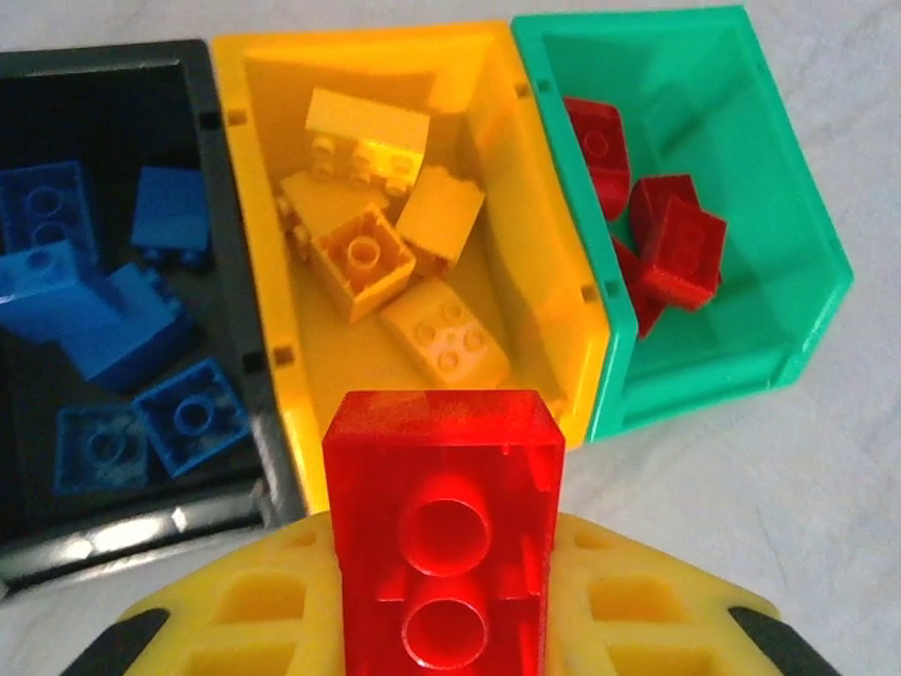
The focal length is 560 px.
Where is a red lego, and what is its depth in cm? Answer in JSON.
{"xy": [445, 478], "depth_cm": 6.9}
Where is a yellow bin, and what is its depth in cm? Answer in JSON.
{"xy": [524, 278], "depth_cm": 24.5}
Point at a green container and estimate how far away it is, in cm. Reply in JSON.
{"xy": [686, 78], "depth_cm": 28.5}
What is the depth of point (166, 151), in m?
0.242
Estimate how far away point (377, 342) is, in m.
0.264
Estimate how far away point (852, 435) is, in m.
0.311
